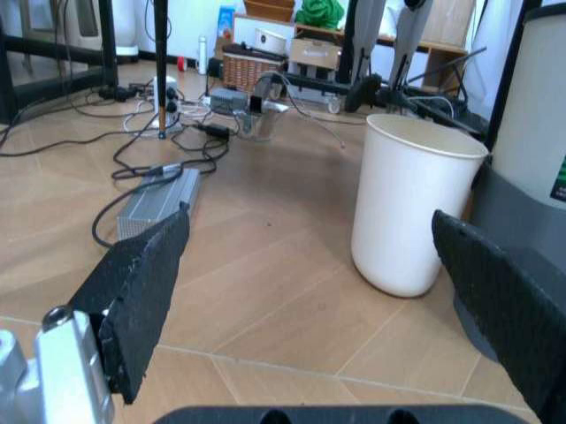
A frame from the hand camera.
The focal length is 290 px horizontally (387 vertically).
- Next: pixel [336, 31] or pixel [67, 228], which is closer to the camera?
- Pixel [67, 228]
- Depth reading at pixel [399, 327]? A rough figure will do. Don't use digits.
- Fifty-four centimetres
- For pixel [546, 314] and pixel [364, 274], which is farther from the camera?
- Pixel [364, 274]
- In this picture, how far from the camera is pixel [297, 94]? A rough figure will do. Don't use digits.
- Two hundred eleven centimetres
- How far from the camera would you say pixel [126, 139] is? A rough figure will do. Don't use digits.
- One hundred nine centimetres
- How far are pixel [126, 139] and pixel [297, 94] from each other? A rough figure will do. Don't use digits.
- One hundred thirty-two centimetres
- Can you estimate how far pixel [364, 274] is from pixel [67, 228]? A rough figure will do. Don't use digits.
- Sixty-seven centimetres
